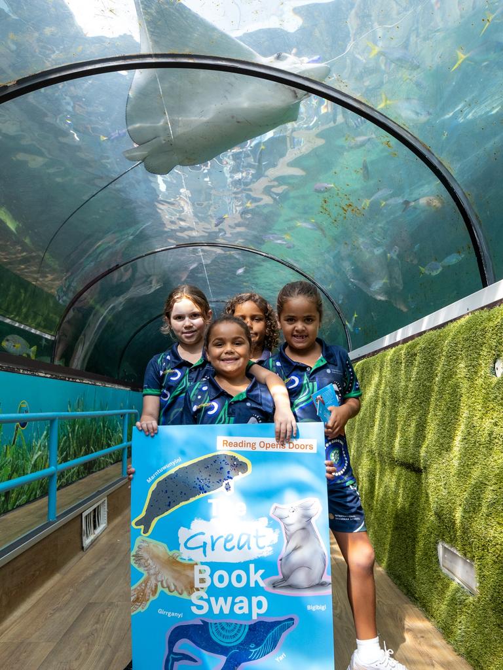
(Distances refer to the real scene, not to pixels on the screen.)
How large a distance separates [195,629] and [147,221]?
6316mm

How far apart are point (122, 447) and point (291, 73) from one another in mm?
4289

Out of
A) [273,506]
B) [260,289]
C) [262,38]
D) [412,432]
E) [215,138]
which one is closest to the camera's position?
[273,506]

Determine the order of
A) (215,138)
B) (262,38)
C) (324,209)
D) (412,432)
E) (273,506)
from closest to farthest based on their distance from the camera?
(273,506) < (412,432) < (262,38) < (215,138) < (324,209)

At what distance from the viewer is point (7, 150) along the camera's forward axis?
504cm

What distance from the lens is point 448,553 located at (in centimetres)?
258

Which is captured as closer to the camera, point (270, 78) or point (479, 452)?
point (479, 452)

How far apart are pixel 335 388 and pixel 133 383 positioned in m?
10.8

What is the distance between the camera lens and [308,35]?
4.26 m

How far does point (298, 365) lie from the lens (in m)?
2.39

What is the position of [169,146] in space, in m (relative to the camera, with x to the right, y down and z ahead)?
(-0.80, -1.86, 5.67)

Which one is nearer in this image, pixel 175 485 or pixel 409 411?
pixel 175 485

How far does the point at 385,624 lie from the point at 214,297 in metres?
9.27

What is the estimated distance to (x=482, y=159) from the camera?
4152 mm

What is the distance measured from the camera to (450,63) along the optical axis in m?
3.99

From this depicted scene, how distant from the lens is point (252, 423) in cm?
209

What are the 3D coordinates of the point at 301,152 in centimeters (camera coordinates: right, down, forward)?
(50, -182, 575)

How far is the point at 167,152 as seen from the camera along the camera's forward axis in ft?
19.0

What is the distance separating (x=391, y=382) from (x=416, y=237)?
224 centimetres

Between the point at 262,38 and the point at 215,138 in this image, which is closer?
the point at 262,38

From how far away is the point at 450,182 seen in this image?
464 cm

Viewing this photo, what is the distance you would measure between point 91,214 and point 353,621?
5447mm

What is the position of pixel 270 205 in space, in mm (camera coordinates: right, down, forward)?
(234, -1576, 6973)
